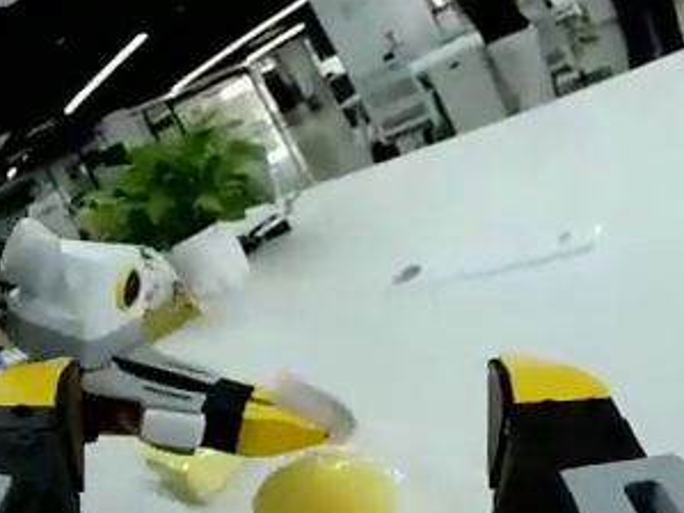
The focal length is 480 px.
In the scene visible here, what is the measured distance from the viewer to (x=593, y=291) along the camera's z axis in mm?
407

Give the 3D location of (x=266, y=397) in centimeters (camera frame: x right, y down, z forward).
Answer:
(-4.1, 8.1, 26.6)

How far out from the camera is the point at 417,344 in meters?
0.488

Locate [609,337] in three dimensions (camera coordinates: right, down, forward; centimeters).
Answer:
(21.6, 7.5, 34.7)

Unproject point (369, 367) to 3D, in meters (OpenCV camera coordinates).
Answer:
(0.030, 0.116, 0.493)

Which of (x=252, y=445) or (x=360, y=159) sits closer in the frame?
(x=252, y=445)

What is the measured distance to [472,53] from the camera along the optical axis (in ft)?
9.510

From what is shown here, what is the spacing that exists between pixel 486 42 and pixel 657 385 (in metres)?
2.776

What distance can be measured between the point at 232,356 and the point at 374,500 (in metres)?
0.436

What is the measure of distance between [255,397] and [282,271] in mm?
625

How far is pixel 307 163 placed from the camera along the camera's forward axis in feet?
17.191

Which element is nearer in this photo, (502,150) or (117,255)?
(117,255)

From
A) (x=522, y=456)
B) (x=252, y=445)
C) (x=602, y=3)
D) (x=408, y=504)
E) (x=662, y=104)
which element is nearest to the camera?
(x=522, y=456)

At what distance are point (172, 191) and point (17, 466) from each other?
0.820m

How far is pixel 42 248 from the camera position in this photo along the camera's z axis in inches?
8.49

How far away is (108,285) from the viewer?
0.772ft

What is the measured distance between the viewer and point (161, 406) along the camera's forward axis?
0.227 m

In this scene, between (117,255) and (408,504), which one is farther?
(408,504)

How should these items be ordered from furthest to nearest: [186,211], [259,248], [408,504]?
[259,248], [186,211], [408,504]

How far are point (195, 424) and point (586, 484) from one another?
0.683 ft

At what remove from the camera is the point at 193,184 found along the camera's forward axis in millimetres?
843

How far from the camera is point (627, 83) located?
31.13 inches

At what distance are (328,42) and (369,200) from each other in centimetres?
475.3
